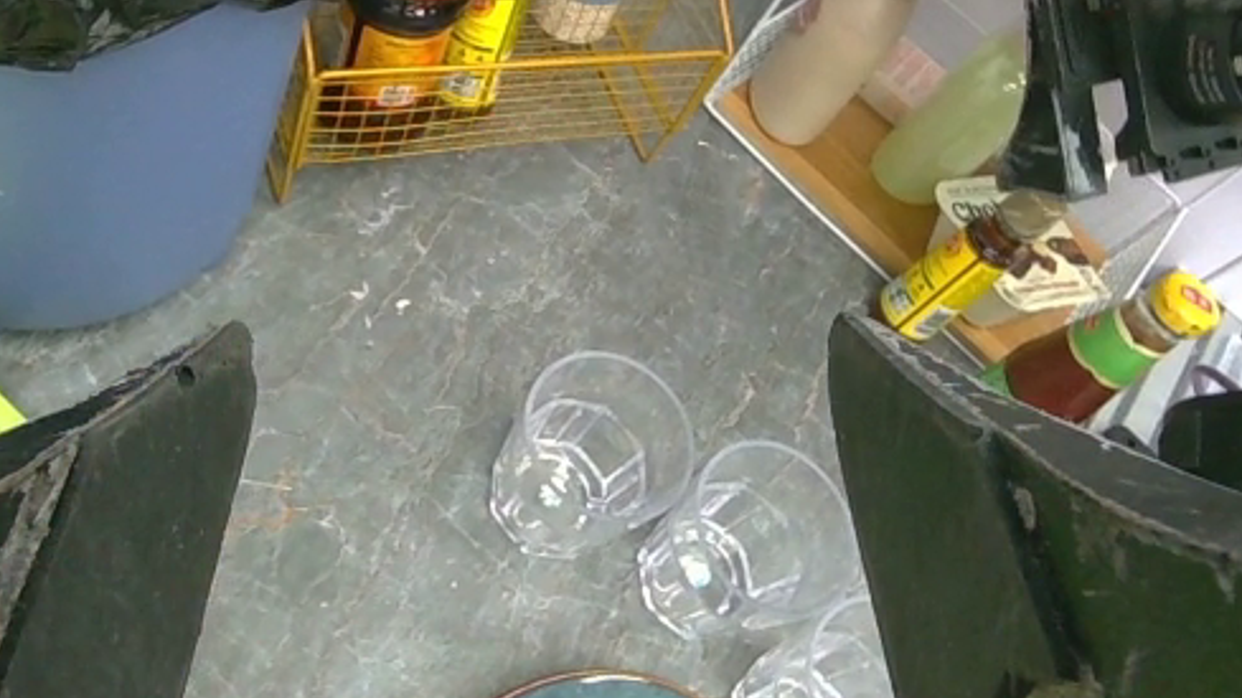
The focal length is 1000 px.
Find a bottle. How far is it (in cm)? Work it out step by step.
Position in the image: (1075, 366)
Opposite edges: (1089, 318), (1123, 386)
Span in the image = sqrt((1123 - 1089)^2 + (386 - 318)^2) = 76 px
Physical span ≈ 3.9 cm
Depth = focal length * physical span / span in the image = 1000 * 3.9 / 76 = 51.3 cm
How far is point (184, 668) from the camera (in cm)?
12.2
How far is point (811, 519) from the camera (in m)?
0.539
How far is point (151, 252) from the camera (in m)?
0.447
